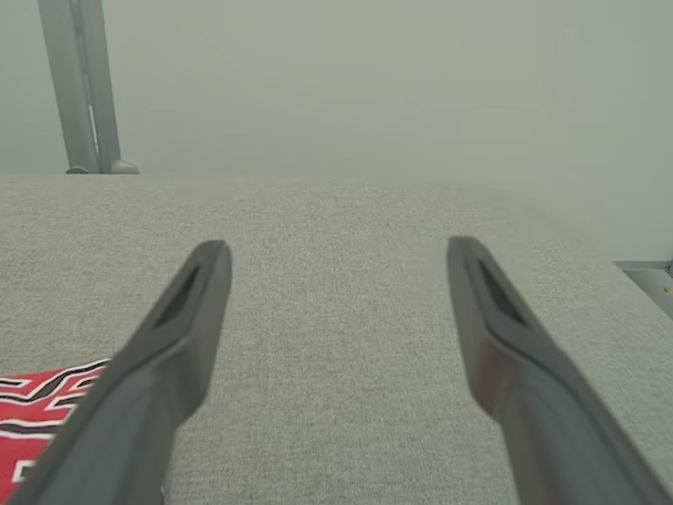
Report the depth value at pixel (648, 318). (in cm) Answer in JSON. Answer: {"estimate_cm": 36.5}
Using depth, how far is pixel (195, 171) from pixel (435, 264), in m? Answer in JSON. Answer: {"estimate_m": 0.522}
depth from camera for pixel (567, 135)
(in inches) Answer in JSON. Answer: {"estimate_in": 32.1}
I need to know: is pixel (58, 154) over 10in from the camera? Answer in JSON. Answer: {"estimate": true}
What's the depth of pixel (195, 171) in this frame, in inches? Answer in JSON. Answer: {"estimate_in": 31.6}
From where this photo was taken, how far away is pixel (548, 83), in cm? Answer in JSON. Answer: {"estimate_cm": 76.9}
